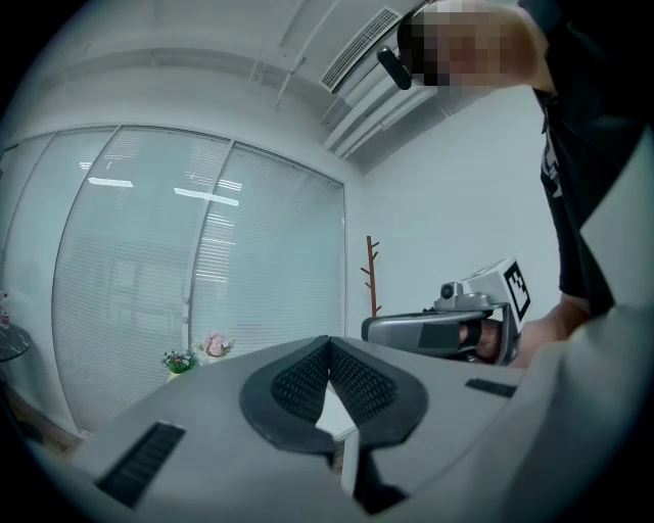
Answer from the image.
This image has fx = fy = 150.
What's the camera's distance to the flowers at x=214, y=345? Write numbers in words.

forty-six centimetres

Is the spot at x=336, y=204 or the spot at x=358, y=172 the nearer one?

the spot at x=336, y=204

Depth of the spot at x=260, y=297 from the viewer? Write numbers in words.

ninety centimetres

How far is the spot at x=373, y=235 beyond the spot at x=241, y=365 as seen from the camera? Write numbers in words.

one hundred thirty-nine centimetres

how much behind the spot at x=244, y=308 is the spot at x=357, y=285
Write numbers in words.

fifty centimetres

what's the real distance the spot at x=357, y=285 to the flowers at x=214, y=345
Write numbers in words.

one hundred twelve centimetres

